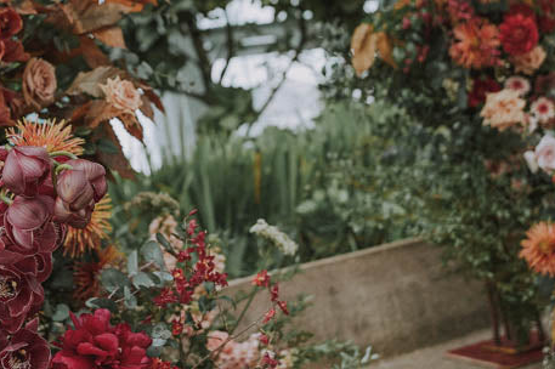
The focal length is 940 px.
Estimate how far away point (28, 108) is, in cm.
140.2
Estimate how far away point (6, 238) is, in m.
1.02
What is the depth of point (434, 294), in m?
2.19
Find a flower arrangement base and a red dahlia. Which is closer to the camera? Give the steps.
Flower arrangement base: at (500, 353), depth ~ 196.9 cm
Red dahlia: at (101, 361), depth ~ 107.4 cm
Depths: 107.4 < 196.9
Closer: red dahlia
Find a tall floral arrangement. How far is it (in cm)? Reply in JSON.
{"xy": [473, 54], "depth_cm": 175.1}
